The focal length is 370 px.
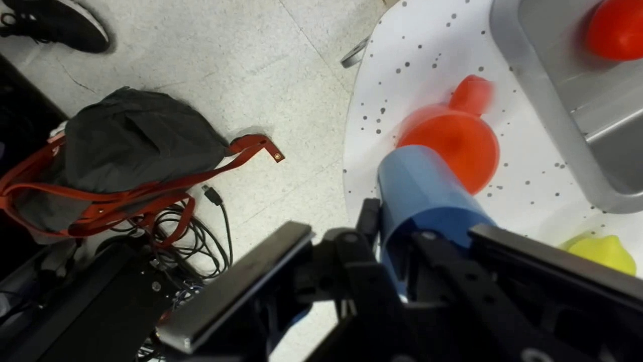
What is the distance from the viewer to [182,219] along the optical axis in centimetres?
91.8

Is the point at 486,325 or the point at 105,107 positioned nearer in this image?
the point at 486,325

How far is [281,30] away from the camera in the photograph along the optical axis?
2.388 ft

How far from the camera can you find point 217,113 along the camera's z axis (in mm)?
821

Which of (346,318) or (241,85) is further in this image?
(241,85)

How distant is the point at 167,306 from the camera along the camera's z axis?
0.90 meters

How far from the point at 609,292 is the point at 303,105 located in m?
0.73

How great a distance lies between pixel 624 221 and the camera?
0.821ft

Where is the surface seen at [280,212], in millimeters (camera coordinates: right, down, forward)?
(-103, 80, 923)

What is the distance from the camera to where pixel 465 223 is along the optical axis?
129mm

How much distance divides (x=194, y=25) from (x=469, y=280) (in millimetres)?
795

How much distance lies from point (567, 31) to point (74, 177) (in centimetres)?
61.9

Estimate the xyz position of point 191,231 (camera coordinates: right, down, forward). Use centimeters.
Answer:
(-34.5, 13.4, 97.7)

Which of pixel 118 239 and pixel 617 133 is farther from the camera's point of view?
pixel 118 239

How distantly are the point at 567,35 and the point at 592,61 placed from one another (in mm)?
28

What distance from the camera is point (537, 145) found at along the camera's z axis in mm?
241

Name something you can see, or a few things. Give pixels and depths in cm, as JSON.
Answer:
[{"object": "orange cup", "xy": [458, 146], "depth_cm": 20.5}, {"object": "sink", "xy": [557, 121], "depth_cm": 22.9}]

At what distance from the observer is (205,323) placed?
0.08 meters
